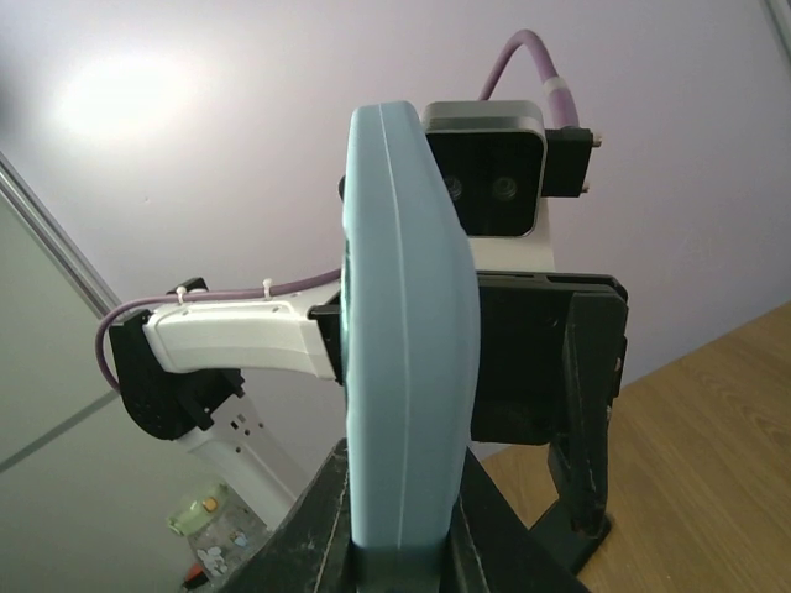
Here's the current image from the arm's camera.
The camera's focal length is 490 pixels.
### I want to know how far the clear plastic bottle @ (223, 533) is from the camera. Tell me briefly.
788 mm or so.

